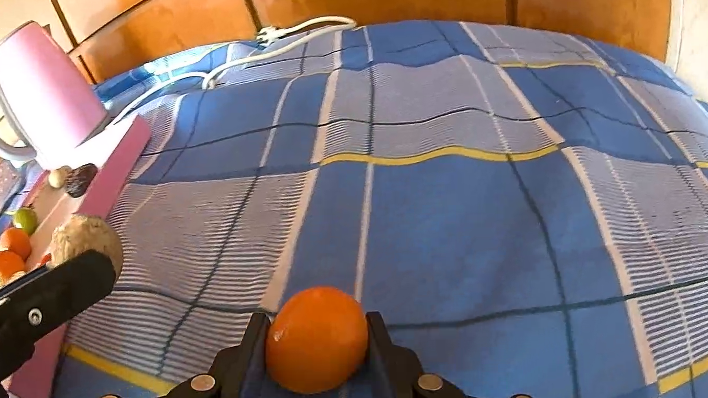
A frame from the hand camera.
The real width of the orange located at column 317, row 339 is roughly 34 millimeters.
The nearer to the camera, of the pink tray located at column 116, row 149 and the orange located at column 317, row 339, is the orange.
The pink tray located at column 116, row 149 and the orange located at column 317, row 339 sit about 263 millimeters from each other.
